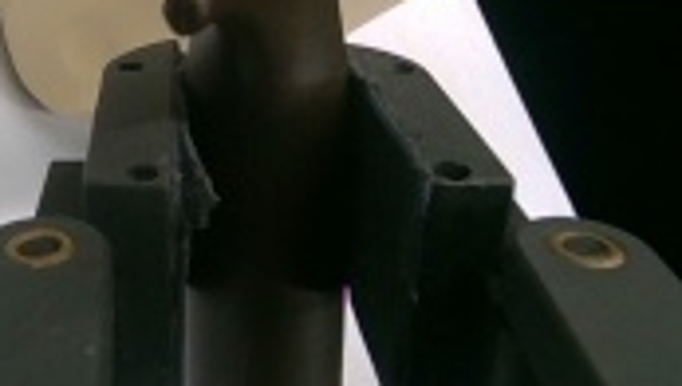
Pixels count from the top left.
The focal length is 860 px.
From where this photo was taken, how far away is the spot at (581, 5) in feet? Round it. -> It's 4 feet away.
What's the distance from my viewpoint to the spot at (526, 88) in feet? Round it. -> Around 4 feet.
Depth estimate for the spot at (676, 191), please. (in feet) Round it. -> About 4 feet from the camera.
Range to the spot at (593, 139) in feet? Round it. -> Its depth is about 4 feet.
What distance is there between the spot at (581, 5) and the spot at (80, 21) in feet? Round it. -> roughly 4 feet
